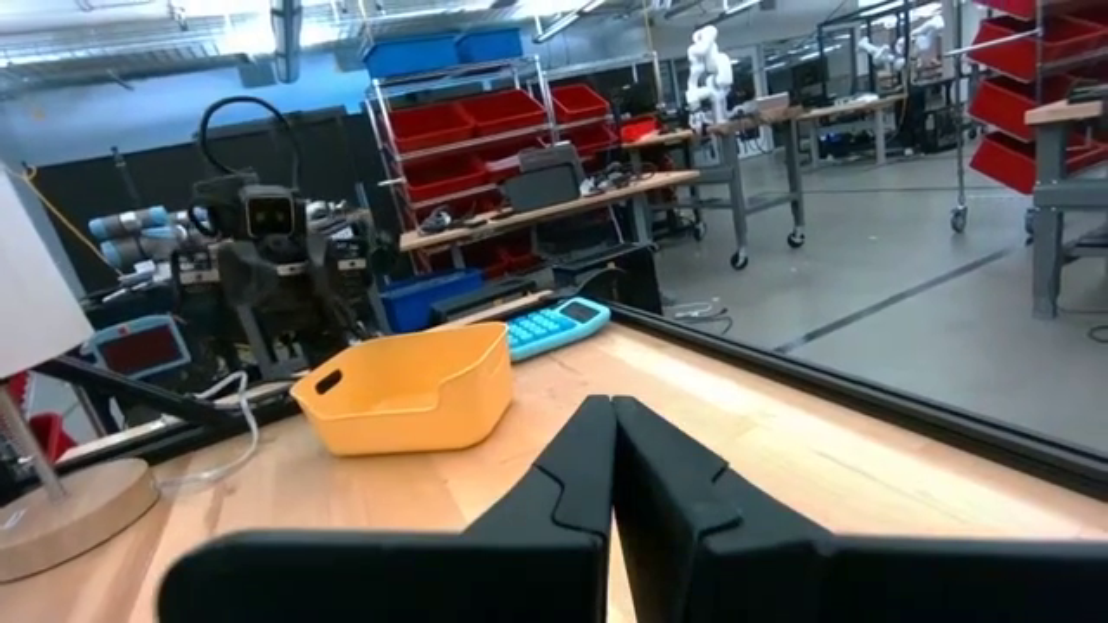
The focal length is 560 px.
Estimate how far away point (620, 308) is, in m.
0.727
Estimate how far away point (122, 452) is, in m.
0.633
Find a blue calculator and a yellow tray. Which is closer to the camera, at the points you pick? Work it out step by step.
Blue calculator: at (551, 327), depth ~ 69.7 cm
Yellow tray: at (409, 381), depth ~ 62.7 cm
Comparison: 62.7 < 69.7
Closer to the camera: yellow tray
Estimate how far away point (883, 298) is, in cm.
258.4
